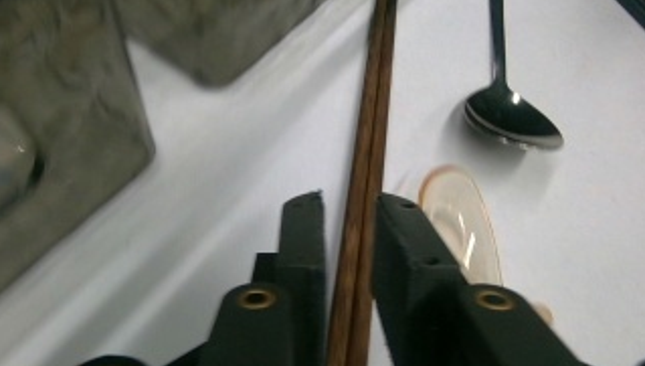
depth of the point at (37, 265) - 126 millimetres.
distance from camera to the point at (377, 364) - 115 millimetres.
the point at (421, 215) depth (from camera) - 91 millimetres.
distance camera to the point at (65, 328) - 119 millimetres.
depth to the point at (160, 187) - 145 millimetres.
